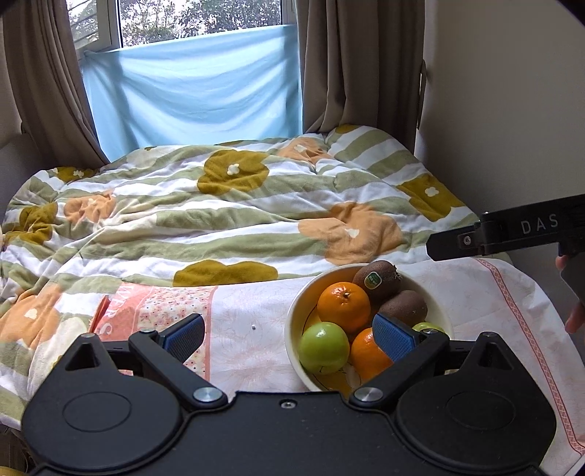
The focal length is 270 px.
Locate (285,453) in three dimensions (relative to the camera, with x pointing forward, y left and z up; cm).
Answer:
(4.4, 0.1, -4.0)

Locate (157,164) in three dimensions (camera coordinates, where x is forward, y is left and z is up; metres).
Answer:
(1.005, 0.547, 0.375)

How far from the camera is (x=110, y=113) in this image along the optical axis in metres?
1.11

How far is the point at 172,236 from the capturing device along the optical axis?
74.1cm

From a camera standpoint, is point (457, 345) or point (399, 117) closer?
point (457, 345)

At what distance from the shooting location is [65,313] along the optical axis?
0.54 m

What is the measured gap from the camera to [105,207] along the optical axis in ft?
2.66

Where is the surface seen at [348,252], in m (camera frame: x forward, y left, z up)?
(0.663, -0.148, 0.006)

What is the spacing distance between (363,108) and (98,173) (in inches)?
52.66

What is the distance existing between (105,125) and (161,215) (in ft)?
3.17

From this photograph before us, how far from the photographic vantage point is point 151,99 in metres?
1.13

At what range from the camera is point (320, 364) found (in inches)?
9.82

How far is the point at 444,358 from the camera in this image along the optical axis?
0.283 ft

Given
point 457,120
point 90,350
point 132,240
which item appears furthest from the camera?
point 457,120

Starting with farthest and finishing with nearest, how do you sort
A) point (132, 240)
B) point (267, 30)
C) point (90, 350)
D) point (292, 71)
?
point (292, 71) → point (267, 30) → point (132, 240) → point (90, 350)

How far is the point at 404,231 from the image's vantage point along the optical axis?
2.335ft

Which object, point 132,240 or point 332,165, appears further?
point 332,165

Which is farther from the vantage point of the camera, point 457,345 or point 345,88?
point 345,88

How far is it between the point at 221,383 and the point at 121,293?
23.4 cm

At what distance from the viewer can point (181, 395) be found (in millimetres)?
61

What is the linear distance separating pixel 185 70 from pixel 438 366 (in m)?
1.50

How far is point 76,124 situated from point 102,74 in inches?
12.09

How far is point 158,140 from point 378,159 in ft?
3.71
